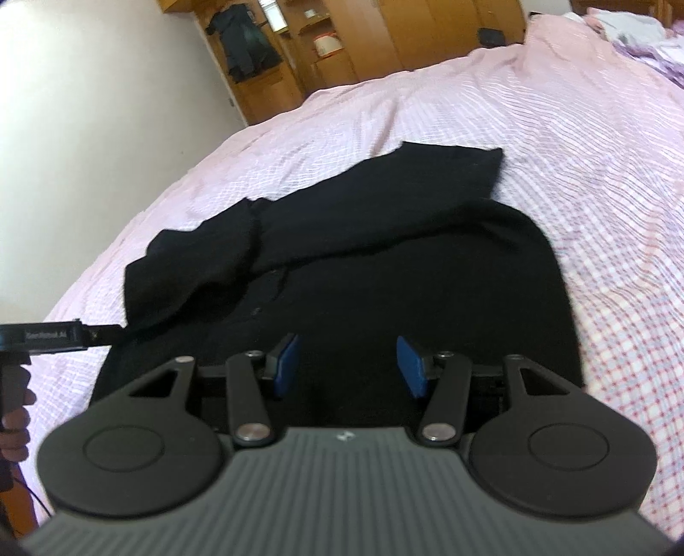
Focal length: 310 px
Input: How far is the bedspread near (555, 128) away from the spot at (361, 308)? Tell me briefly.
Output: Estimated: 33.2 cm.
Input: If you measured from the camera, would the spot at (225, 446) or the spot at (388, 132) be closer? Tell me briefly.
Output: The spot at (225, 446) is closest.
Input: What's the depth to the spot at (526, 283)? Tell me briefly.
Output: Roughly 16.8 cm from the viewpoint.
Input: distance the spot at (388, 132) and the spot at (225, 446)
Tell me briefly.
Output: My estimate is 53.7 cm.
